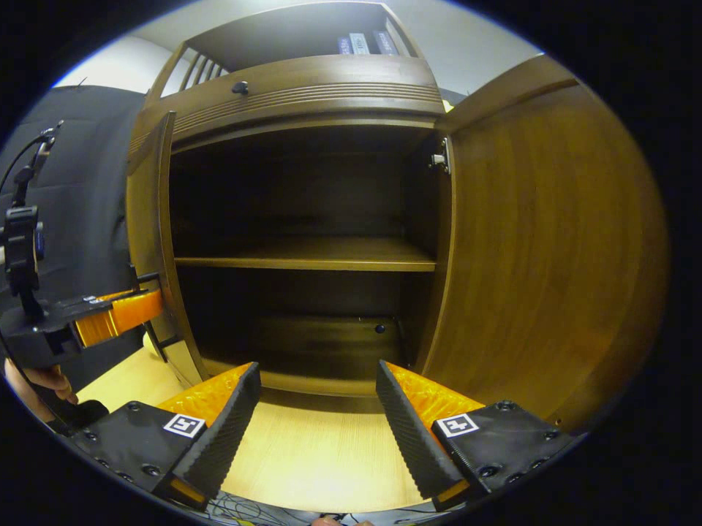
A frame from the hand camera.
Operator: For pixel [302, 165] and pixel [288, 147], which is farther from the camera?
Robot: When pixel [302, 165] and pixel [288, 147] are compared by camera distance, the farther is pixel [302, 165].
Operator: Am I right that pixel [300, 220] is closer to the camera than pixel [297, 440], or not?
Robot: No
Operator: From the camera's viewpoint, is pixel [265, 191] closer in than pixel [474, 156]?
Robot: No
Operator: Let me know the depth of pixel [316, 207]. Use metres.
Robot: From the viewpoint of this photo, pixel [316, 207] is 0.598 m away.
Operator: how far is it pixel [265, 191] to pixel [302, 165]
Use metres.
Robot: The distance from pixel [265, 191] to pixel [302, 165] is 0.130 m.
